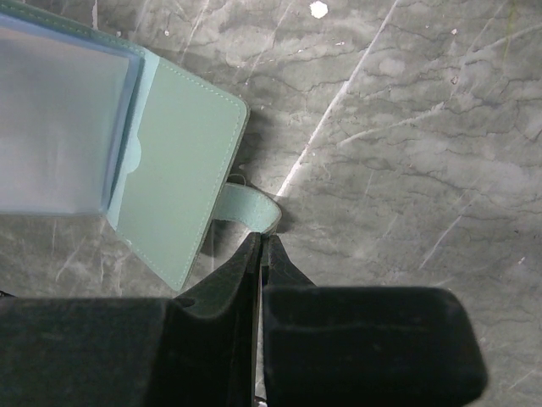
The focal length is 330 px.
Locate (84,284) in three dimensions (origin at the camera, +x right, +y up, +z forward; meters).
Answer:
(-0.136, -0.059, 0.232)

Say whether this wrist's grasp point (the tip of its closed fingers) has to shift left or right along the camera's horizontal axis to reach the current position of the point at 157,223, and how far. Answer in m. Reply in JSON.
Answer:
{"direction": "left", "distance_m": 0.059}

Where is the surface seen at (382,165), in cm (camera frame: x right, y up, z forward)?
(4.8, 1.6, 15.2)

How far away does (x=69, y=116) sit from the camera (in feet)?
0.514

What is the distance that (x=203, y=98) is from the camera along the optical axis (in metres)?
0.145

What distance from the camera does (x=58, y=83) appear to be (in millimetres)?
148

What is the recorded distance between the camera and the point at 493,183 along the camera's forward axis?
0.141 metres

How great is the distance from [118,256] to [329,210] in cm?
14.1

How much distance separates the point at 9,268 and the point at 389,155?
28.4 centimetres

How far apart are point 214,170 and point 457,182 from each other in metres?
0.107

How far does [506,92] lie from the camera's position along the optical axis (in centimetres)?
13.1

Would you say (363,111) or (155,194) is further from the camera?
(155,194)

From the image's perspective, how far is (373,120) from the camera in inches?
5.82

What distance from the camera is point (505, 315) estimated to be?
155 mm

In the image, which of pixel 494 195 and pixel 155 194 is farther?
pixel 155 194

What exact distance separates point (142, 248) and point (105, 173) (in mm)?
46

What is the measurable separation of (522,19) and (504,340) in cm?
14.0

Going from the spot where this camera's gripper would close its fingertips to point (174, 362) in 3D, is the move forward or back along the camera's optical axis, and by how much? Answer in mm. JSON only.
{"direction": "back", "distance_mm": 113}

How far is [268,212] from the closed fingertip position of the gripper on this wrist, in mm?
22

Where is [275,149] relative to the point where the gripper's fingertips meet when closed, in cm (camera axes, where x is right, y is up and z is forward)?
(0.2, 4.2, 1.5)

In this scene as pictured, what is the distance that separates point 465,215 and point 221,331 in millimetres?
138

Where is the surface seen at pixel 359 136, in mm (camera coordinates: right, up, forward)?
(37, 29, 151)

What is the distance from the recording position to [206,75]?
164 millimetres

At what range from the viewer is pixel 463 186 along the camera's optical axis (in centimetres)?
14.5
